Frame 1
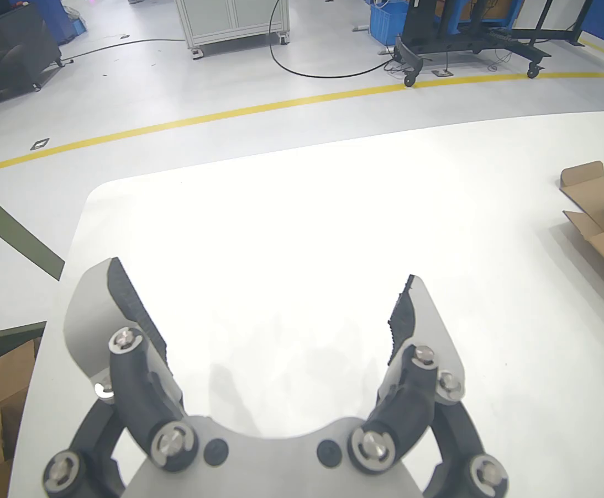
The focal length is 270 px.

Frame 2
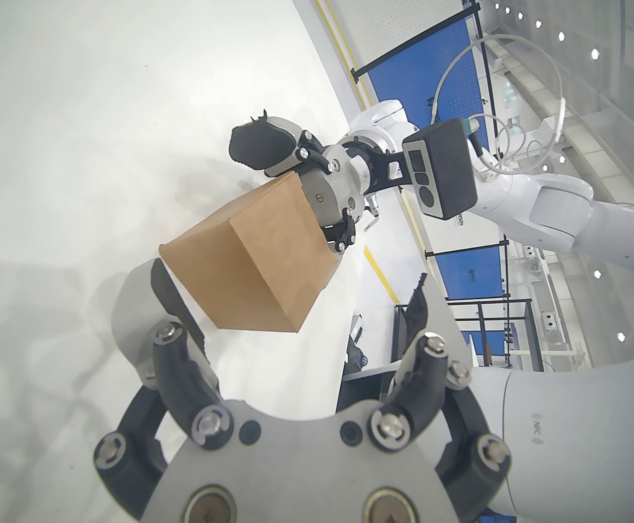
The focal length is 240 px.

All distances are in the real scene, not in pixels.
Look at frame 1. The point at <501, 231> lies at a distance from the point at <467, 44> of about 2.5 metres.
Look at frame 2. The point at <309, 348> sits 0.3 metres from the camera.
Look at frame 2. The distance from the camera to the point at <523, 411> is 0.3 metres.
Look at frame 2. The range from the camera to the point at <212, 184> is 0.2 metres.
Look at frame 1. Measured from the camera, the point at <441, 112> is 1.7 metres away.
